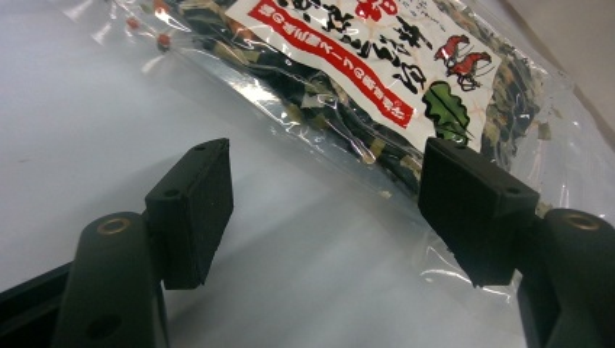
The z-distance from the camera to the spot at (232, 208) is 0.11 meters.
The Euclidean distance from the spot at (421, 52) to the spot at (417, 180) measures 0.07 meters.
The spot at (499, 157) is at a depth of 0.15 meters.
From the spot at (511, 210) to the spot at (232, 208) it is 0.08 meters.
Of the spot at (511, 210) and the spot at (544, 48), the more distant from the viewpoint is the spot at (544, 48).
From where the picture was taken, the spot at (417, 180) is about 0.12 meters away.
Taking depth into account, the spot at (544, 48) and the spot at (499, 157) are 0.13 meters apart.
